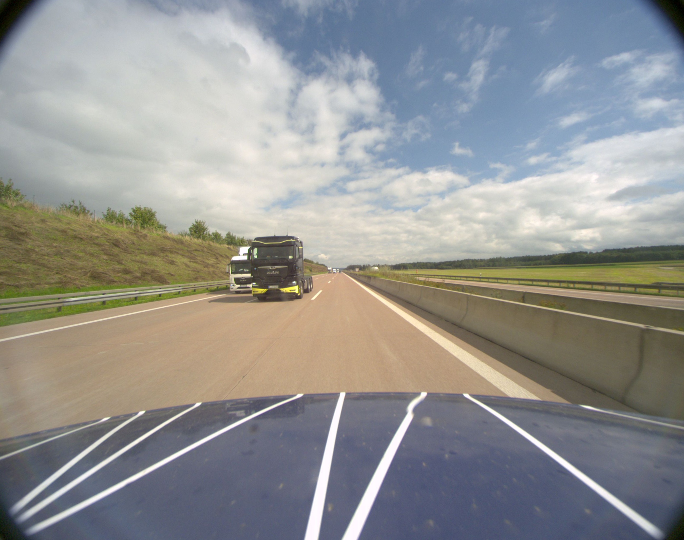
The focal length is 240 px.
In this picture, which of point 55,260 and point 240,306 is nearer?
point 240,306

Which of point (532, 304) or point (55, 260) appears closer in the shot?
point (532, 304)

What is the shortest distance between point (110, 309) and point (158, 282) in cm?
1167

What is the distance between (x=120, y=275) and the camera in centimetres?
1965

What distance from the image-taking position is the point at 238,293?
19423mm

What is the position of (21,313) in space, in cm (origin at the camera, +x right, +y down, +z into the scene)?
(-1248, 158, 931)

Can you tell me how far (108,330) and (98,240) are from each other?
22439 millimetres

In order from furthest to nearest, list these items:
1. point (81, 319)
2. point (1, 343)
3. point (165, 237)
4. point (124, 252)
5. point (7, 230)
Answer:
point (165, 237) > point (124, 252) > point (7, 230) > point (81, 319) > point (1, 343)

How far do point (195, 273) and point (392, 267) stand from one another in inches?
963

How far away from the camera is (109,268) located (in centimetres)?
1982

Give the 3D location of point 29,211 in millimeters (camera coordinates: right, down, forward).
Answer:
(-26901, -5297, 20624)

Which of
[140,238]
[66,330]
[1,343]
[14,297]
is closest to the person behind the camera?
[1,343]

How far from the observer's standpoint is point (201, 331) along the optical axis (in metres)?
7.24

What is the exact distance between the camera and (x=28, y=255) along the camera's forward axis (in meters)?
15.7

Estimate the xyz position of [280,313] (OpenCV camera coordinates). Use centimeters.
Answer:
(-255, 166, 969)

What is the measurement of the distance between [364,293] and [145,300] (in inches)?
551

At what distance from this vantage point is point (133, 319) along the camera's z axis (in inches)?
377

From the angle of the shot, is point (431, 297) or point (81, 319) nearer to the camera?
point (431, 297)

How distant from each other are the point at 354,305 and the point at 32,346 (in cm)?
988

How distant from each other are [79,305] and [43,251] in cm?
1053

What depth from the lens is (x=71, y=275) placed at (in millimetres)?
16327

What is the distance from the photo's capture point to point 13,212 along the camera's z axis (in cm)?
1897

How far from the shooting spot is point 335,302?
1231 centimetres
